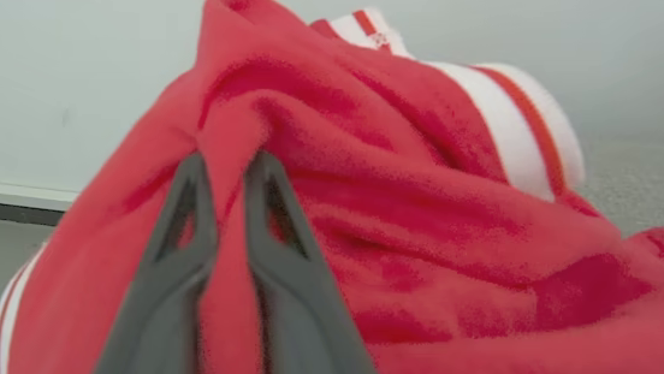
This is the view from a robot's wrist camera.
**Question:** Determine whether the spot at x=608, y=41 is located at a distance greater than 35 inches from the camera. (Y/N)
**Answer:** N

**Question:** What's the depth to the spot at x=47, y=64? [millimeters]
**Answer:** 518 millimeters

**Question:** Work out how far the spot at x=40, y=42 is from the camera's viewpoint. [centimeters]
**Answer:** 50.0 centimeters

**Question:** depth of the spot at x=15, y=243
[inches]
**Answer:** 27.6 inches

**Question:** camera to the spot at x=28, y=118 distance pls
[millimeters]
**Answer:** 578 millimeters

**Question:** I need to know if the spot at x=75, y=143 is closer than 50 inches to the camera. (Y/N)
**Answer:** Y

